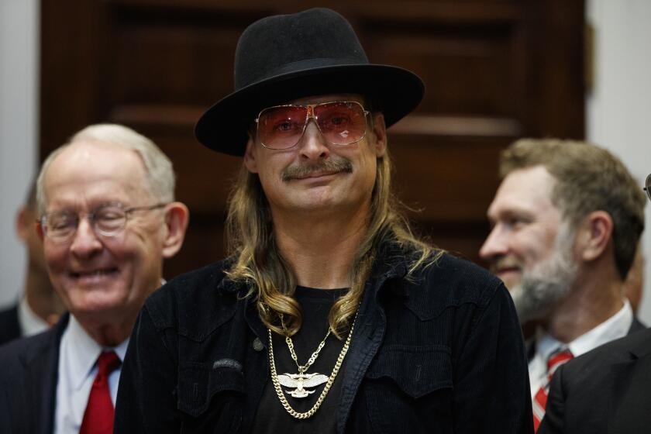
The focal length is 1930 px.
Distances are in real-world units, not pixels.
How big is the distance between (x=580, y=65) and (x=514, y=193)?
5.19ft

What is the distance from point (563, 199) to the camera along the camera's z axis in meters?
6.55

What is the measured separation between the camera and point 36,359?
573 centimetres

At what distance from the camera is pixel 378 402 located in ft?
13.9

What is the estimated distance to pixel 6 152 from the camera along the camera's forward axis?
753 cm

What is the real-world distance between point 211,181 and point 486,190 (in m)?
1.15

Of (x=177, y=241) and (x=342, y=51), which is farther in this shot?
(x=177, y=241)

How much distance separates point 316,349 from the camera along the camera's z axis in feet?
14.6

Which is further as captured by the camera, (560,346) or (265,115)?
(560,346)

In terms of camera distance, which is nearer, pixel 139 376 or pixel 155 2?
pixel 139 376

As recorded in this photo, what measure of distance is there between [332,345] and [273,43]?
0.78m

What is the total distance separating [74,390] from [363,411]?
1695 millimetres

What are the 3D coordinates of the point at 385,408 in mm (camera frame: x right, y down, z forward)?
(132, 421, 4230)

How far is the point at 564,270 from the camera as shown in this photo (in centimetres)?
641

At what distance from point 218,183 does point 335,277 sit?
310cm

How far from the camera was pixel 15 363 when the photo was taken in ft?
18.7

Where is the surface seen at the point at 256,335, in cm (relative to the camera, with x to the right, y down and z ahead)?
(-16, 28, 452)

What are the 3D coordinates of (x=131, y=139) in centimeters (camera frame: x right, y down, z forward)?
(-61, -24, 609)

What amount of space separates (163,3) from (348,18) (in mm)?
752

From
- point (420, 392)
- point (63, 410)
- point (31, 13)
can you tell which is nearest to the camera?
point (420, 392)

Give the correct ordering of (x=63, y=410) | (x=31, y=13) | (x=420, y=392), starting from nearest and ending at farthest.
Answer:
(x=420, y=392) → (x=63, y=410) → (x=31, y=13)

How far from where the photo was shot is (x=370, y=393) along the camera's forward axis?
426 centimetres

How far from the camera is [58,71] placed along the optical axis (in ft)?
24.9
